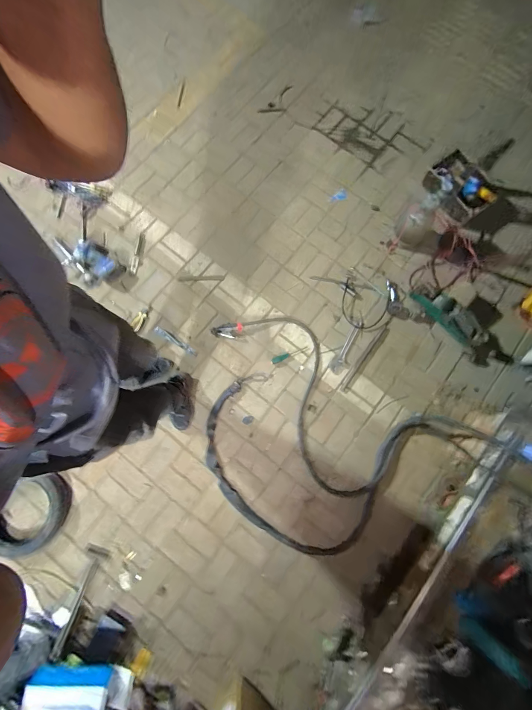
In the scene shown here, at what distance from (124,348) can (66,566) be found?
3.765 feet

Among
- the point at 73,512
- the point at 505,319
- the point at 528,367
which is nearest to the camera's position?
the point at 528,367

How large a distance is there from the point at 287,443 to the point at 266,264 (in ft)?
2.920

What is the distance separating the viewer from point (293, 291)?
135.4 centimetres

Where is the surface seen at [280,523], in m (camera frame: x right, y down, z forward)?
(0.061, 0.717, 1.140)

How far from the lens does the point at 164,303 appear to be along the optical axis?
1.325 meters

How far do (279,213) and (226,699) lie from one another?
6.849 ft

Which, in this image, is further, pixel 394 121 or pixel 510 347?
pixel 394 121

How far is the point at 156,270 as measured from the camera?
4.377 feet

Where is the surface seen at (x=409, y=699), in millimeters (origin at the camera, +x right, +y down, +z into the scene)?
(422, 1011, 788)

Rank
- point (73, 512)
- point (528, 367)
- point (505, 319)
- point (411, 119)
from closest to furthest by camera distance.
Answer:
point (528, 367), point (73, 512), point (505, 319), point (411, 119)

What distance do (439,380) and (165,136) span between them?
6.376 feet

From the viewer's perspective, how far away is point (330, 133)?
151.1 centimetres

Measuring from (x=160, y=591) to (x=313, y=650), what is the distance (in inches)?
25.59

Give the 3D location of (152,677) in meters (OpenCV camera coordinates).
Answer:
(-0.430, 1.222, 1.016)

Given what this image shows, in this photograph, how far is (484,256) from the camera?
4.449 ft

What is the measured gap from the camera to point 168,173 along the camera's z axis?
1.459 m

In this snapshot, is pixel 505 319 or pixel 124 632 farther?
pixel 505 319

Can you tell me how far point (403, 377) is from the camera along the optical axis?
1.266m

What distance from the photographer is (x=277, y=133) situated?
1.546 m

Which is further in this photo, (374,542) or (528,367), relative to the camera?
(374,542)

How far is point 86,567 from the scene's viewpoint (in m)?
1.112

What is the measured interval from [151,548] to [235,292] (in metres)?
1.188
